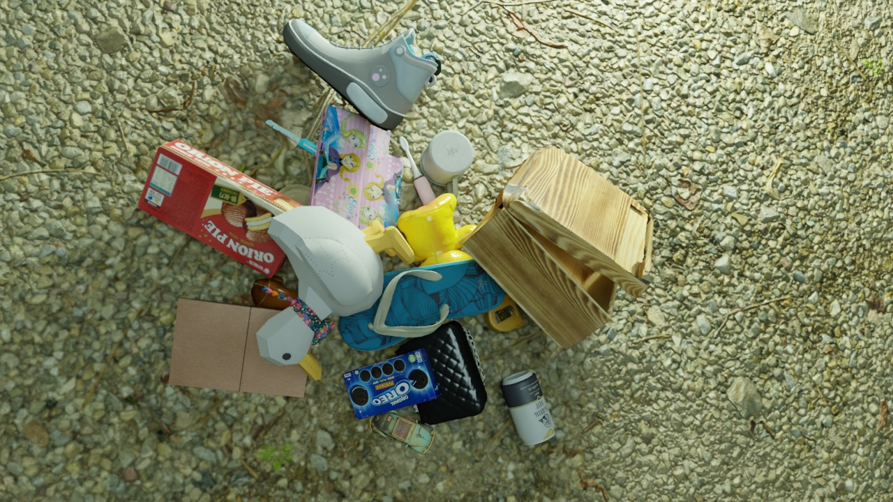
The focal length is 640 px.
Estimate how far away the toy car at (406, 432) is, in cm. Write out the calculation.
Edges: (371, 417), (431, 445)
Actual span across the line of sight ≈ 11.0 cm
Span in pixels = √((431 − 371)² + (445 − 417)²) = 66 px
Depth = focal length × actual span ÷ span in pixels = 640 × 11.0 ÷ 66 = 106.7 cm
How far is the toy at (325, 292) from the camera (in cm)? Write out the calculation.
Edges: (298, 206), (298, 364)
Actual span across the line of sight ≈ 23.7 cm
Span in pixels = 364 − 206 = 158 px
Depth = focal length × actual span ÷ span in pixels = 640 × 23.7 ÷ 158 = 96.0 cm
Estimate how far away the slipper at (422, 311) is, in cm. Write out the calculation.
Edges: (339, 330), (495, 281)
Actual span across the line of sight ≈ 26.0 cm
Span in pixels = √((495 − 339)² + (330 − 281)²) = 164 px
Depth = focal length × actual span ÷ span in pixels = 640 × 26.0 ÷ 164 = 101.5 cm
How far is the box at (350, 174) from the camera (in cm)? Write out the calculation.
Edges: (357, 114), (357, 227)
Actual span across the line of sight ≈ 19.1 cm
Span in pixels = 227 − 114 = 113 px
Depth = focal length × actual span ÷ span in pixels = 640 × 19.1 ÷ 113 = 108.2 cm
